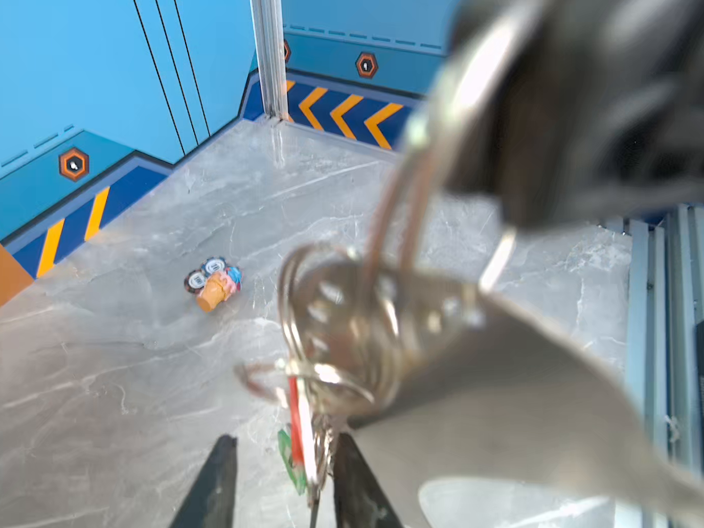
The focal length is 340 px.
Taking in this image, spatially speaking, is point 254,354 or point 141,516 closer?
point 141,516

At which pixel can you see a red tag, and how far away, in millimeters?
[294, 419], 116 millimeters

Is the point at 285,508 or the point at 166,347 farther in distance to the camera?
the point at 166,347

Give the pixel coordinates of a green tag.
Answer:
[290,460]

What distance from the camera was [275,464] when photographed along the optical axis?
0.33 m

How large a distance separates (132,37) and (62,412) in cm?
48.7

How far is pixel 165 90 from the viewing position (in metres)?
0.53

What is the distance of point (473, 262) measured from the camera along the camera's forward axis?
1.688ft

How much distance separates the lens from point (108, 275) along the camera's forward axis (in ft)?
1.47

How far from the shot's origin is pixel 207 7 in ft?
1.82

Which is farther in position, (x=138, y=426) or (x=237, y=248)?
(x=237, y=248)

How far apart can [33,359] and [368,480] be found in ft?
1.61

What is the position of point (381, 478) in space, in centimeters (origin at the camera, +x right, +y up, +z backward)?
(1.1, -8.2, -14.7)

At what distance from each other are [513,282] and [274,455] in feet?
1.18

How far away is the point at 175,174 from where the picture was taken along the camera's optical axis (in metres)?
0.60

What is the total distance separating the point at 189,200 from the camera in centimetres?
56.0

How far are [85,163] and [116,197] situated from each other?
7.4 centimetres

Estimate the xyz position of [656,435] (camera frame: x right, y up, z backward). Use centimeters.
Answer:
(28.8, -15.6, -40.4)

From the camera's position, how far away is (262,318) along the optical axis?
0.43 metres
